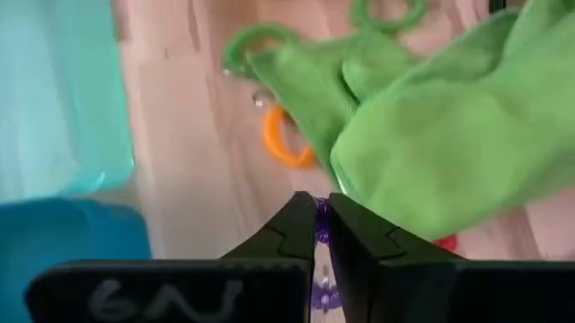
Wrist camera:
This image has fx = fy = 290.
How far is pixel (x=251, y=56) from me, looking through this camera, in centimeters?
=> 24.0 centimeters
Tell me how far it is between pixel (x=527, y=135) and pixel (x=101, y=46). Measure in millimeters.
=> 343 millimeters
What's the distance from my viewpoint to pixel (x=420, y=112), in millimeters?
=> 190 millimeters
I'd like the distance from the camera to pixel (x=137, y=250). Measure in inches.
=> 8.8 inches
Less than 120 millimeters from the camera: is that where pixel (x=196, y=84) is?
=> no
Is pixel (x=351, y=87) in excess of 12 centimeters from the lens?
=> yes
